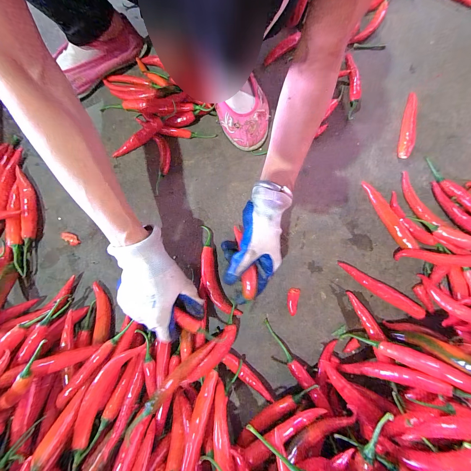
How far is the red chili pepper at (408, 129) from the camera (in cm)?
42.7
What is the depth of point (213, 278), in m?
0.361
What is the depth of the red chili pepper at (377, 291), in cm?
36.3
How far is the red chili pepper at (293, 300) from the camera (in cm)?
36.1
